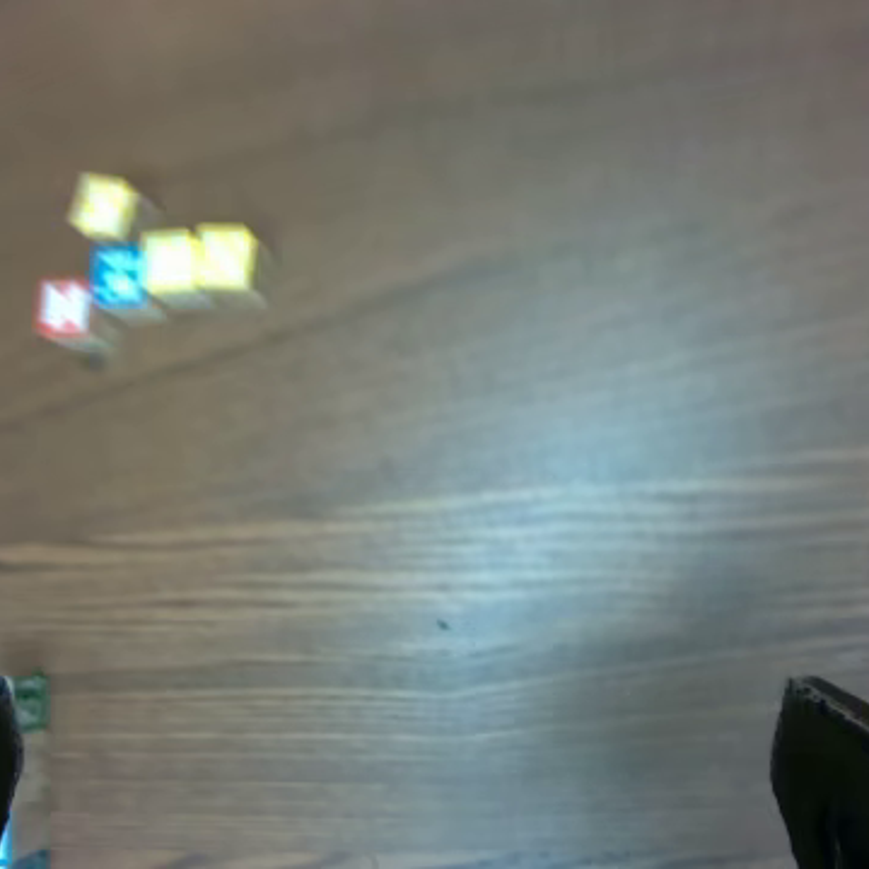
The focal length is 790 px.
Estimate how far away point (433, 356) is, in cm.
39.7
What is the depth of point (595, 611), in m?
0.36
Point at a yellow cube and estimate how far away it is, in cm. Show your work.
Position in the image: (105, 203)
Endpoints: (97, 236), (111, 178)
Size in the image = √((111 - 97)² + (236 - 178)²) = 60 px
True size ≈ 3.3 cm
Distance from the camera = focal length · true size / size in the image = 790 · 3.3 / 60 = 43.5 cm
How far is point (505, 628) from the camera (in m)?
0.37
